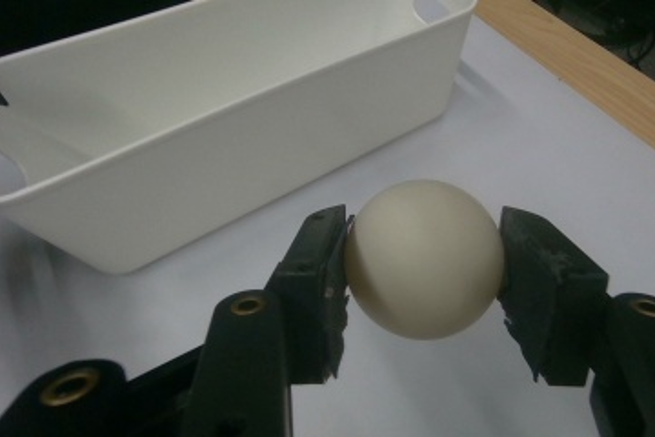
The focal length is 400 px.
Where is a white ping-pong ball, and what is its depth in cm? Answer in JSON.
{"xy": [423, 261], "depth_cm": 8.9}
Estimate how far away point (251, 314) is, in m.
0.07
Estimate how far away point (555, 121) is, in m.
0.32
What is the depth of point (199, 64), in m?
0.26
